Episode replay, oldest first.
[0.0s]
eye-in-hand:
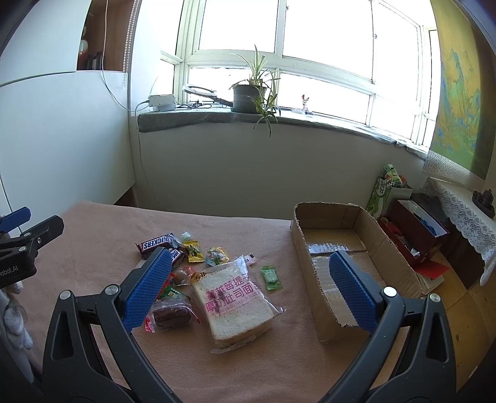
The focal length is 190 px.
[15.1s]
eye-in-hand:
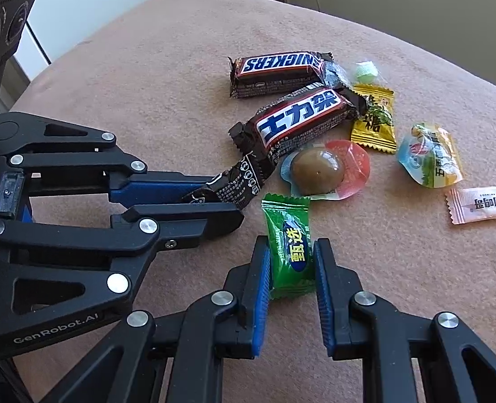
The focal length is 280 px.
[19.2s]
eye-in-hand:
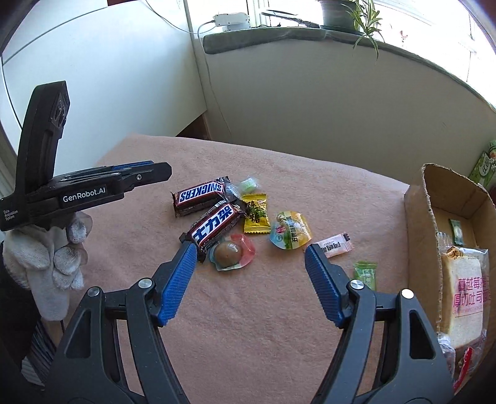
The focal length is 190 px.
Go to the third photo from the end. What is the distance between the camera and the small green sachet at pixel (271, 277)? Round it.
28 cm.
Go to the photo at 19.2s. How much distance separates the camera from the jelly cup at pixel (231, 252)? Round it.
17 cm.
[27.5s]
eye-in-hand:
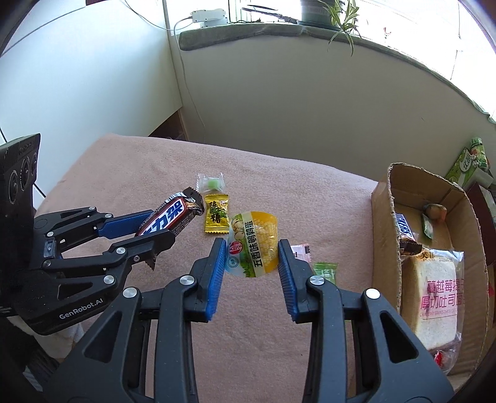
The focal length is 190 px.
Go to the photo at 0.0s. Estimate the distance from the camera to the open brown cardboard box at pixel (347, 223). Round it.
39 cm.
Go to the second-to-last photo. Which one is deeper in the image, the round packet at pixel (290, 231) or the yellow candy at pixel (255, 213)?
The yellow candy.
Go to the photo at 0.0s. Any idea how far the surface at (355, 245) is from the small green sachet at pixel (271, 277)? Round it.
20 cm.
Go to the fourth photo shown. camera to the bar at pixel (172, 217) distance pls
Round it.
15 cm.
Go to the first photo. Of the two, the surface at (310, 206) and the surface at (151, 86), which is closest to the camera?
The surface at (310, 206).
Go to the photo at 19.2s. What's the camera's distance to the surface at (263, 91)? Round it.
59 cm.
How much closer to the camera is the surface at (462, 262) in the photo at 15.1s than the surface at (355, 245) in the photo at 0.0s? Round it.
24 cm.
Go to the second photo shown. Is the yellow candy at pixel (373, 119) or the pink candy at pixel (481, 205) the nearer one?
The pink candy.
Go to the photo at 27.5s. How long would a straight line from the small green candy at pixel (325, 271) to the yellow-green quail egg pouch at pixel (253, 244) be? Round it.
10 cm.
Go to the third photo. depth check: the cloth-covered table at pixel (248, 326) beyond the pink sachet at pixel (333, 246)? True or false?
False.
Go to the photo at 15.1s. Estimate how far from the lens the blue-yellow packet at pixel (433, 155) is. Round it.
12 cm.
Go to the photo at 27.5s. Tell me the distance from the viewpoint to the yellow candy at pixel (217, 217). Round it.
21 cm.
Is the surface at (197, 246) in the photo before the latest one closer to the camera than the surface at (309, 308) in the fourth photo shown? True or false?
False.
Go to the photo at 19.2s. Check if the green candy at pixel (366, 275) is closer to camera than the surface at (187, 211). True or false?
True.
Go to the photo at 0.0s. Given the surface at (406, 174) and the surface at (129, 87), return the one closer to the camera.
The surface at (129, 87).
